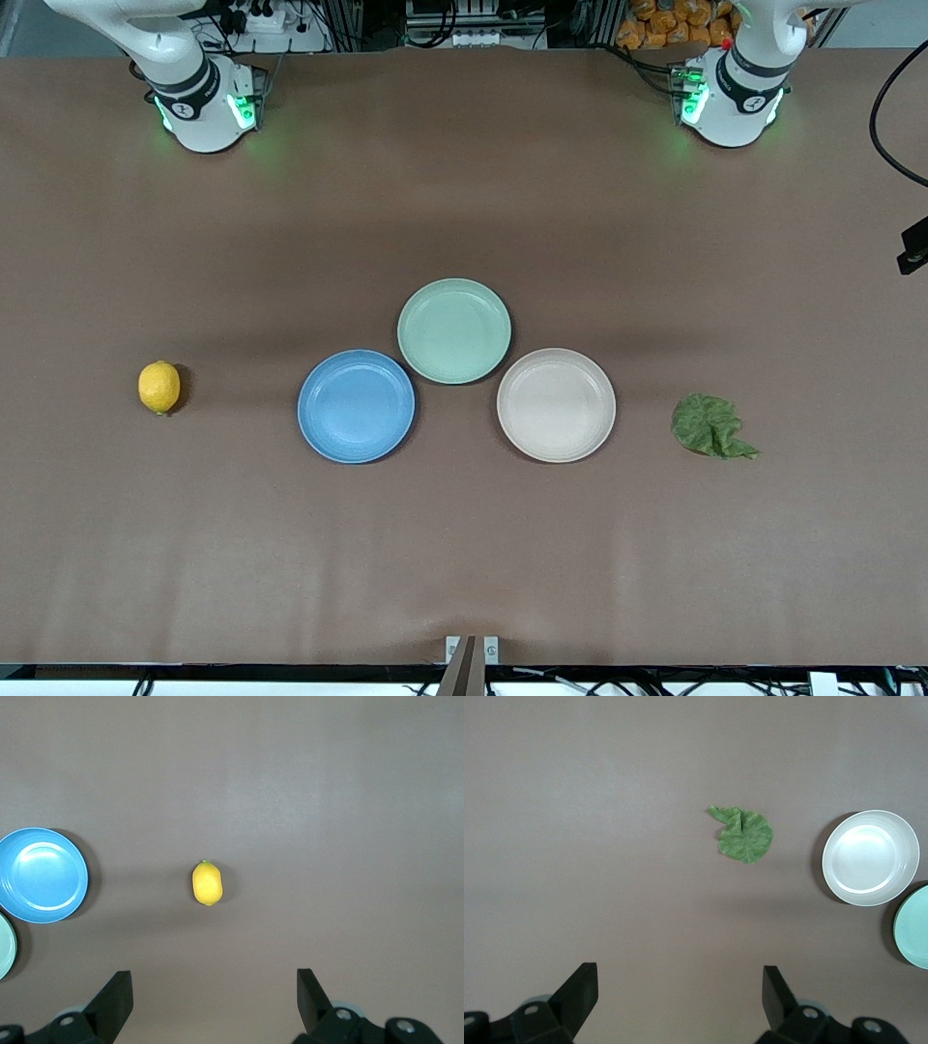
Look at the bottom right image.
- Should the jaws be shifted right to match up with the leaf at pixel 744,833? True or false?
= true
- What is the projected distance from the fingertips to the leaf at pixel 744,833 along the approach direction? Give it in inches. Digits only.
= 16.7
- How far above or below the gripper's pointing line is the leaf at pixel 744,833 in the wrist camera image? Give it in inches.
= up: 4.2
